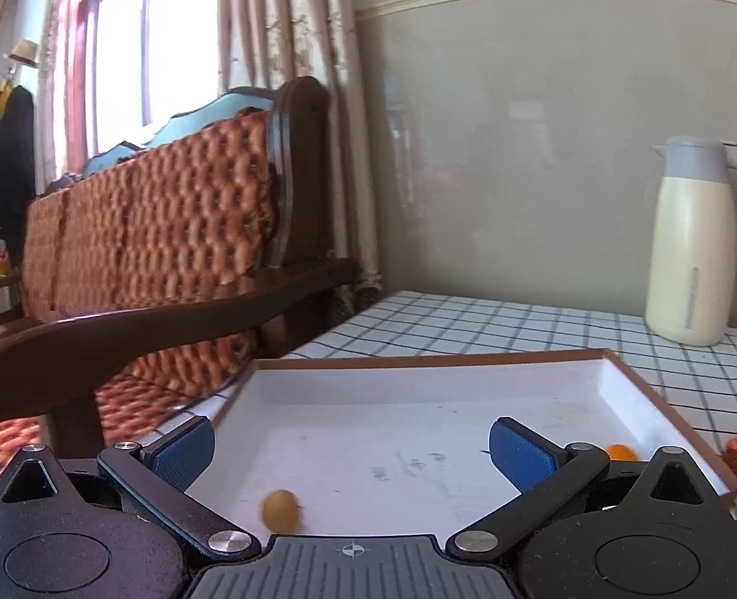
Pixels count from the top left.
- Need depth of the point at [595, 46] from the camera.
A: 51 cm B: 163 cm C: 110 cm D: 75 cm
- A
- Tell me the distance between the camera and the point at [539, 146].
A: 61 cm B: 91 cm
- A
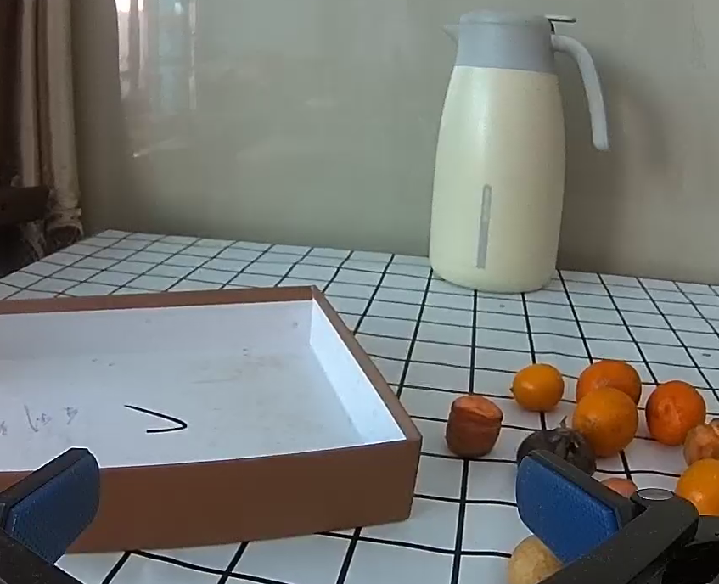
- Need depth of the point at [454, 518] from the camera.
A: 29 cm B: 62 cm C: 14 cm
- A
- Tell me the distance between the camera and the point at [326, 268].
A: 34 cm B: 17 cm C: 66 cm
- C
